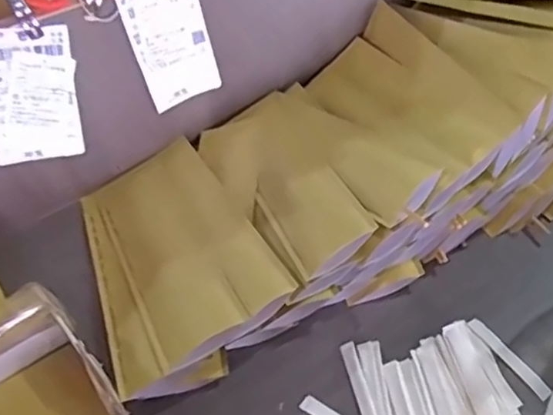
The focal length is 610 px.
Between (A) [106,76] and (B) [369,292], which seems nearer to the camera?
(B) [369,292]

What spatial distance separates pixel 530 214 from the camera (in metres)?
0.57

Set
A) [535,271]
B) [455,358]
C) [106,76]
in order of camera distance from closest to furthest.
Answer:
[455,358] < [535,271] < [106,76]

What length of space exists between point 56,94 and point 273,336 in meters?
0.31

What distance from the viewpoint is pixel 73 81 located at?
62.8 cm

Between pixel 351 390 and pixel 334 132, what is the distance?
250 millimetres

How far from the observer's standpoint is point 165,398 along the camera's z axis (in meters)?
0.53

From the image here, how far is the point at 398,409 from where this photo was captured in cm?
47.9

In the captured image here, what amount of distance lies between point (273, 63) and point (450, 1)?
0.22 meters

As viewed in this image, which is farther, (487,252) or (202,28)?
(202,28)

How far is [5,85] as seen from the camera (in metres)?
0.60

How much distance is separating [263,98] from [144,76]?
14.0cm

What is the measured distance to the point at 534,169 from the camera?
561 mm

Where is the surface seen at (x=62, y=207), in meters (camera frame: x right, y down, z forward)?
(-0.223, 0.001, 0.699)

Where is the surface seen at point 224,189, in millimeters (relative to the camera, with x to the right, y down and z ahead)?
(-50, -18, 639)

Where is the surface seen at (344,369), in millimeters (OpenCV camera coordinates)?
(59, 139, 517)

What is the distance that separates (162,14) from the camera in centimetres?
61.2

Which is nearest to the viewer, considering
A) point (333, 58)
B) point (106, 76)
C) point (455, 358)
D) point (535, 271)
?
point (455, 358)

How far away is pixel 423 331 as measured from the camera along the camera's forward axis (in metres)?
0.52

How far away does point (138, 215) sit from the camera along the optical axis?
663mm

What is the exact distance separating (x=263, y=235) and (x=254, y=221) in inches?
0.78

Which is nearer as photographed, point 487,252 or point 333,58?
point 487,252
